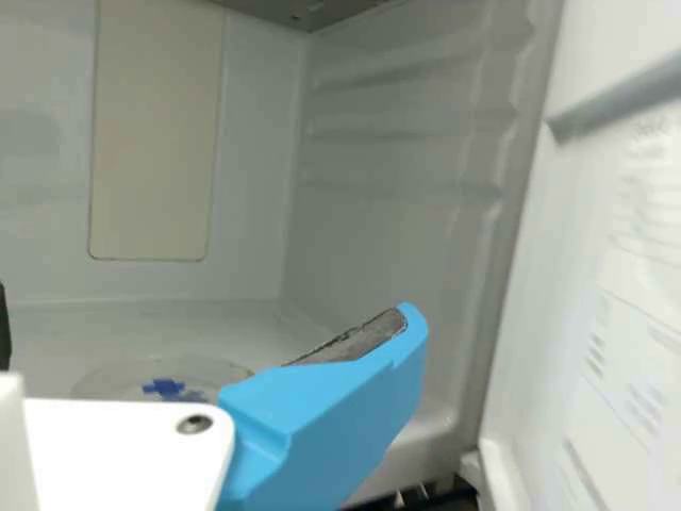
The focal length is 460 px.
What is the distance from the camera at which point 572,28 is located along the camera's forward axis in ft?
0.690

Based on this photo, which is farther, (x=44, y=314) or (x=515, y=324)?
(x=44, y=314)

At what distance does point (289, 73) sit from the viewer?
18.24 inches

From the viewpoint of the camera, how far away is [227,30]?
0.426m

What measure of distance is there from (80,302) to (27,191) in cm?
10.3

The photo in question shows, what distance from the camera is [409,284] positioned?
33.2 centimetres

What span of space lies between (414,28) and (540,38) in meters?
0.114

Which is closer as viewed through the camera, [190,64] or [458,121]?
[458,121]

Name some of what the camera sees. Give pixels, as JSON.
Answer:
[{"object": "clear round petri dish", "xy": [218, 371]}]

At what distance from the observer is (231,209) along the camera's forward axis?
1.518 ft

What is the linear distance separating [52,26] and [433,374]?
0.390 meters

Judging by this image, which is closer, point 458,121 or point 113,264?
point 458,121

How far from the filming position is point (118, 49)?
38.8 cm

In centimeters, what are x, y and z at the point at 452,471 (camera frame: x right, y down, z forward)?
(6.5, 13.1, 28.3)

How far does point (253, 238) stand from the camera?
48.0 centimetres

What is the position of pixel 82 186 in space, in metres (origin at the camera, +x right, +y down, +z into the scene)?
(-0.223, -0.058, 0.398)

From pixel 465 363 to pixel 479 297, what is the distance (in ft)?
0.137

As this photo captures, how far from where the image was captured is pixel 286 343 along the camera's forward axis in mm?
396
